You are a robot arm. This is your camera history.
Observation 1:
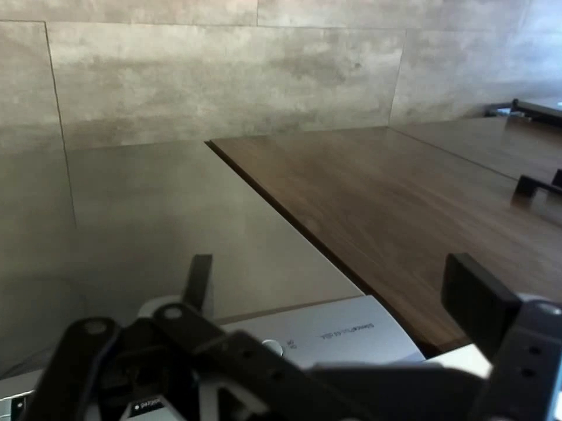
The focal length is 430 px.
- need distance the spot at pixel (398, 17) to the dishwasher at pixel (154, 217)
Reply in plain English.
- The straight-line distance between the spot at pixel (398, 17) and the dishwasher at pixel (154, 217) is 843 millimeters.
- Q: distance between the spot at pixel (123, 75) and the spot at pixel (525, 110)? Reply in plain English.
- Measured in 3D, the distance from the spot at pixel (123, 75) to the spot at pixel (525, 110) is 1203 millimeters.
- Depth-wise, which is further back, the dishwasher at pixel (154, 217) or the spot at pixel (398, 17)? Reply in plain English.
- In terms of distance to the camera, between the dishwasher at pixel (154, 217) and the spot at pixel (398, 17) the larger belongs to the spot at pixel (398, 17).
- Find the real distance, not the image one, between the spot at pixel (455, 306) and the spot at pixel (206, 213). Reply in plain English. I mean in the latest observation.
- distance from the spot at pixel (455, 306) to the spot at pixel (206, 213) is roughly 509 millimeters
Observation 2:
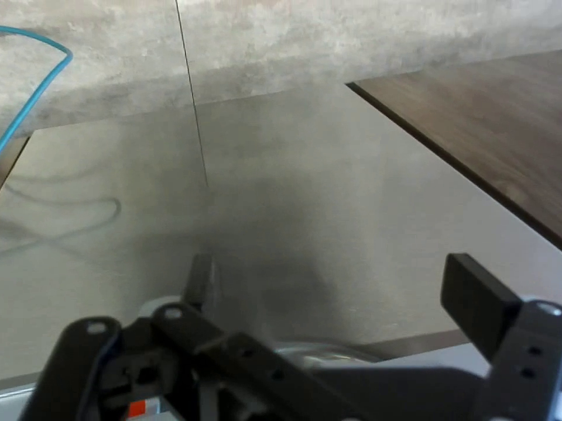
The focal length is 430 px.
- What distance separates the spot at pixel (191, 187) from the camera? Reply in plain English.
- The camera is separated from the spot at pixel (191, 187) by 542 millimeters.
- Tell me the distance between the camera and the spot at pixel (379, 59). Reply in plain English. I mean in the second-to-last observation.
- The camera sees the spot at pixel (379, 59) at a depth of 1133 millimeters.
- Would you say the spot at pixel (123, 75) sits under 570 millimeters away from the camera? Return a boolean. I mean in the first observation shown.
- false
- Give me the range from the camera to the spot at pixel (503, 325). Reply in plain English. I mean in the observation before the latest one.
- The depth at the spot at pixel (503, 325) is 129 millimeters.
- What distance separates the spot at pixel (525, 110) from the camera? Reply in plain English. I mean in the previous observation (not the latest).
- The distance from the camera to the spot at pixel (525, 110) comes out to 1397 millimeters.
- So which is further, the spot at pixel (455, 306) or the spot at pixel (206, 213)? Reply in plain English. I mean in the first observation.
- Of the two, the spot at pixel (455, 306) and the spot at pixel (206, 213), the farther is the spot at pixel (206, 213).
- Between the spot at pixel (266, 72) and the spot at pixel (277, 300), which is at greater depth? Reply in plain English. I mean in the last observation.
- Of the spot at pixel (266, 72) and the spot at pixel (277, 300), the one sitting further away is the spot at pixel (266, 72).
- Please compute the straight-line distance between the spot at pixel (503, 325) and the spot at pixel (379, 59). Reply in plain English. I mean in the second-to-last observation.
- The spot at pixel (379, 59) lies at a distance from the spot at pixel (503, 325) of about 1105 millimeters.
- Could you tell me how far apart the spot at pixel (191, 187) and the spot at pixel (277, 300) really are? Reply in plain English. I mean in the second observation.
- distance from the spot at pixel (191, 187) to the spot at pixel (277, 300) is roughly 227 millimeters
